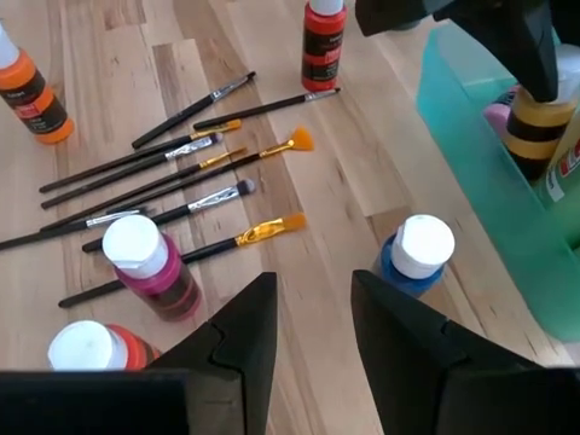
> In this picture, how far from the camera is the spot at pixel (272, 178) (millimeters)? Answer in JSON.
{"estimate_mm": 322}
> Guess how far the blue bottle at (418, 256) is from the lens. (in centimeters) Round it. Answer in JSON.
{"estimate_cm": 18}
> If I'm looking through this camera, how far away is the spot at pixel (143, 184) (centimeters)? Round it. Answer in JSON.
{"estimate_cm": 32}
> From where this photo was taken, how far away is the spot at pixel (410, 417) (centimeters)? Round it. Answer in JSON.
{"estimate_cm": 7}
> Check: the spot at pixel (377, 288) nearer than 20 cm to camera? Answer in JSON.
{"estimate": true}
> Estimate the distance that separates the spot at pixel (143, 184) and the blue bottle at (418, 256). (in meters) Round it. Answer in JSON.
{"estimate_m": 0.23}
